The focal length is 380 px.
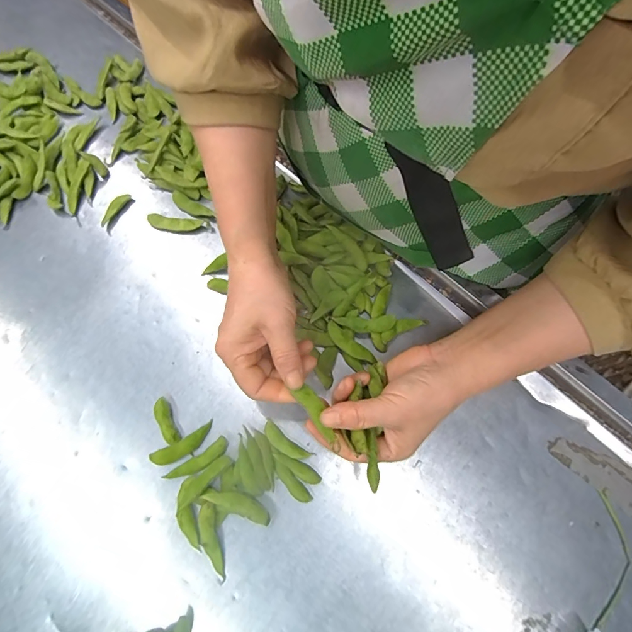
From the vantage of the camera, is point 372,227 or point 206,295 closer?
point 372,227

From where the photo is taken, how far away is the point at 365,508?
1.105 ft

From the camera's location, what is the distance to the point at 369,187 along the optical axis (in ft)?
1.002

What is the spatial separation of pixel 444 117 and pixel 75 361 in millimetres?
394

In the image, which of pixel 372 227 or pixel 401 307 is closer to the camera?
pixel 372 227

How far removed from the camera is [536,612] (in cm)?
30.9

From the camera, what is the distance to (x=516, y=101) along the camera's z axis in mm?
153

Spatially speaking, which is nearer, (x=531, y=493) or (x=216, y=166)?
(x=216, y=166)

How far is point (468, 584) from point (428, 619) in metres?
0.043

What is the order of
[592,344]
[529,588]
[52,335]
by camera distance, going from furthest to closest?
[52,335] > [529,588] > [592,344]

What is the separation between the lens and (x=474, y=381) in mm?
276

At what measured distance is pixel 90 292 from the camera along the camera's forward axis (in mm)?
409

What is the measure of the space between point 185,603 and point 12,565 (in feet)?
0.509

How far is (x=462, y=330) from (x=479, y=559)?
0.199 m

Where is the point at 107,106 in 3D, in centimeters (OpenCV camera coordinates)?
(-27.3, -27.4, 49.1)

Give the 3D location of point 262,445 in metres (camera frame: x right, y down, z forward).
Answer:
(-0.049, 0.119, 0.344)

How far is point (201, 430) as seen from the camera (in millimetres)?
352

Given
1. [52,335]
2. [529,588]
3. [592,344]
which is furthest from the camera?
[52,335]

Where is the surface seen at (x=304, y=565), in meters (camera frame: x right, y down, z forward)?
(-0.009, 0.213, 0.320)

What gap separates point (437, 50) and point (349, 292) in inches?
9.07

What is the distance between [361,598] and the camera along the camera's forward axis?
31.2 cm

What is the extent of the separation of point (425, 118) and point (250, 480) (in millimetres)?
303

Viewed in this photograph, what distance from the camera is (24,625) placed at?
308 mm
